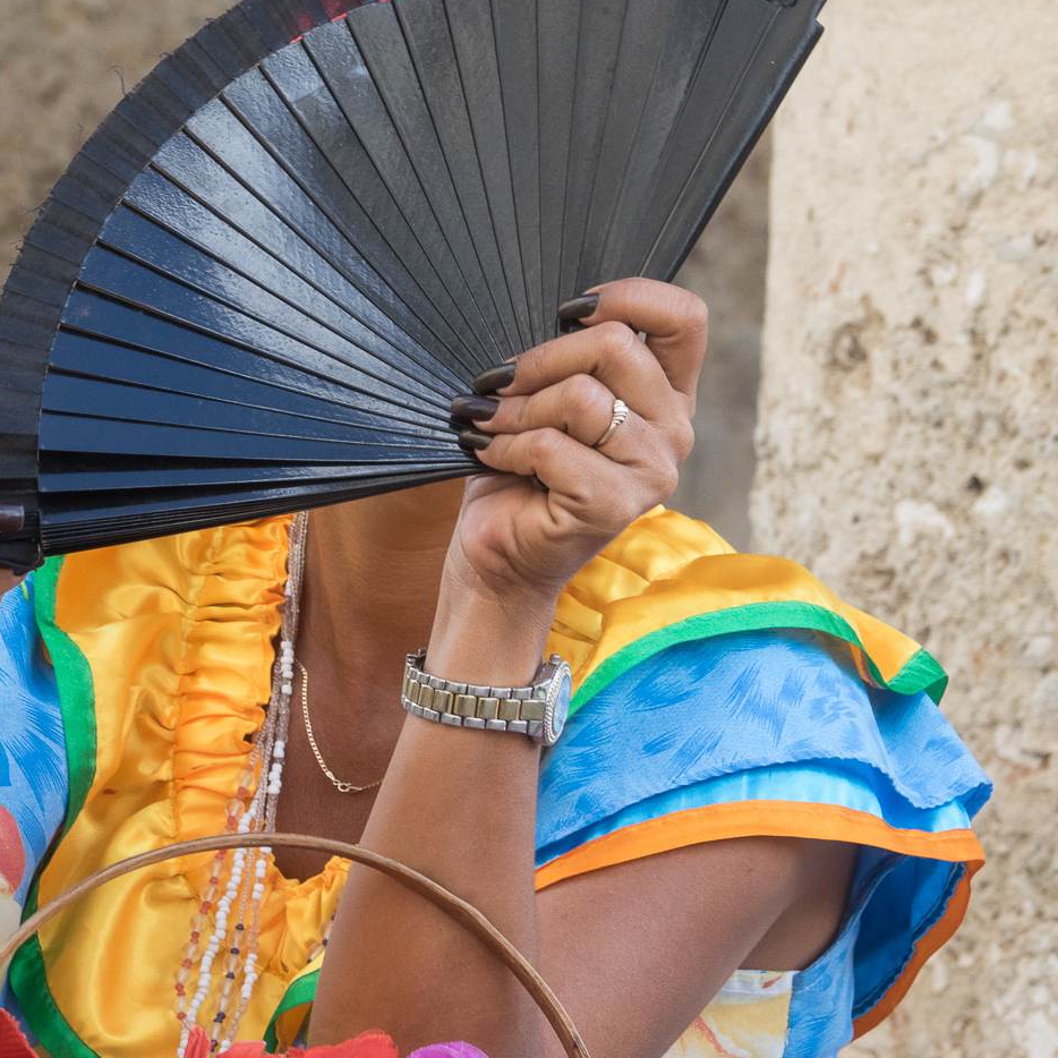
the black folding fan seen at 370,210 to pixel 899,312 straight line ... 37 cm
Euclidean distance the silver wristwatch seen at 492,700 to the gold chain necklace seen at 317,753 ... 24 cm
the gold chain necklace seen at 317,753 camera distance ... 97 cm
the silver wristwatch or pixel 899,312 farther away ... pixel 899,312
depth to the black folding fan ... 76 cm
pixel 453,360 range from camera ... 74 cm
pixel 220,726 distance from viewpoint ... 94 cm
